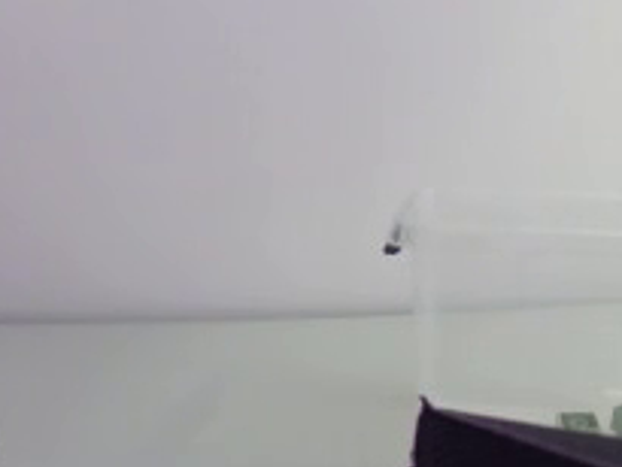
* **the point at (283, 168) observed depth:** 76 cm.
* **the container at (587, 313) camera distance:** 40 cm.
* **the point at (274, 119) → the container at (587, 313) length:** 44 cm.
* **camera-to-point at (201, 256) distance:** 77 cm.
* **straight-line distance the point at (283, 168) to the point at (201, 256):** 14 cm.
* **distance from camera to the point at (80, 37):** 70 cm.
